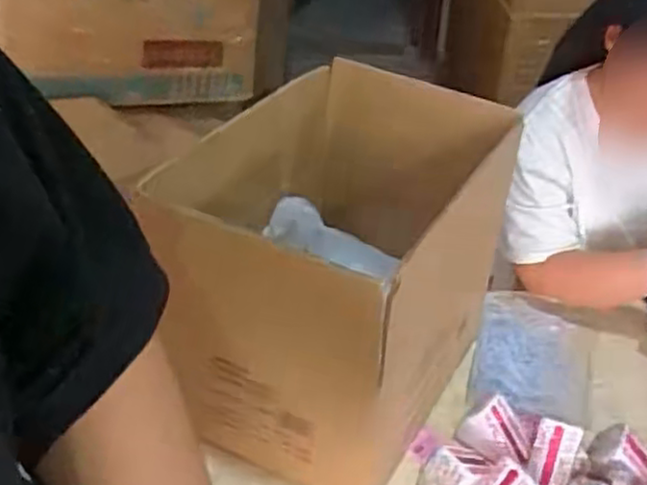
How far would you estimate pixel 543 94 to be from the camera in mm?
1057

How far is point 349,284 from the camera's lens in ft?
1.90

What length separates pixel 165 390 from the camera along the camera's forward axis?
0.37 metres

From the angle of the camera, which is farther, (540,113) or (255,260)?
(540,113)

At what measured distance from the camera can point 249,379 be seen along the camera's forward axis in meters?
0.74

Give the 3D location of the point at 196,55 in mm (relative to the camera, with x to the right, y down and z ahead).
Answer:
(-310, -462, 1806)

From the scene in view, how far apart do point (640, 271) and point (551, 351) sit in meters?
0.17

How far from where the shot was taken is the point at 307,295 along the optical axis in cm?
61.1

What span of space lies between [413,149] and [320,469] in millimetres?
380

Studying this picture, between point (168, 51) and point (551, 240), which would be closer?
point (551, 240)

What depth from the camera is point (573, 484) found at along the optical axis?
80.9cm

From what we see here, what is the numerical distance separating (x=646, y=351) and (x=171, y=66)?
130.7cm

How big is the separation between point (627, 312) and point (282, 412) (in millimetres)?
539

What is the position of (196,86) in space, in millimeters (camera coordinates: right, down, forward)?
(-313, -388, 1824)

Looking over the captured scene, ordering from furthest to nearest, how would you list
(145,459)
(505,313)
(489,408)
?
(505,313) → (489,408) → (145,459)

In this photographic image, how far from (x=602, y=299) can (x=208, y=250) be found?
626 millimetres

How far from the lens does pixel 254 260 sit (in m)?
0.62

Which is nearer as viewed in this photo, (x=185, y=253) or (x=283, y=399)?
(x=185, y=253)

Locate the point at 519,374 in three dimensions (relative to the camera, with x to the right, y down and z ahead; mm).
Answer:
(265, 178, 941)

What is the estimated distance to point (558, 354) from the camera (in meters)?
0.95

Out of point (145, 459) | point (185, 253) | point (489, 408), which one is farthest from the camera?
point (489, 408)

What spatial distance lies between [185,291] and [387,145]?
303mm

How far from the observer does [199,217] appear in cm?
63.7
